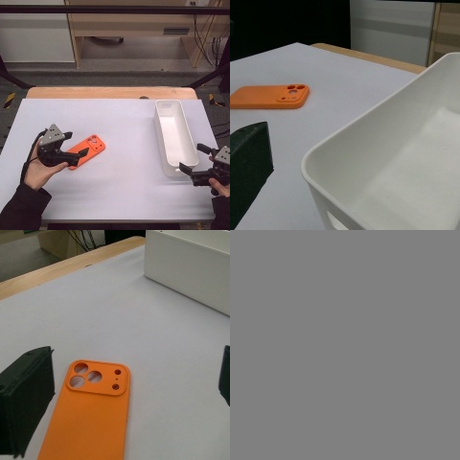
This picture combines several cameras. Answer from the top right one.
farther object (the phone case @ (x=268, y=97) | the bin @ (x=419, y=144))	The phone case.
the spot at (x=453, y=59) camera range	28 cm.
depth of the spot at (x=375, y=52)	173 cm.
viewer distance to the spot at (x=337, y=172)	17 cm.
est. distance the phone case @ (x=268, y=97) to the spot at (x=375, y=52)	148 cm.
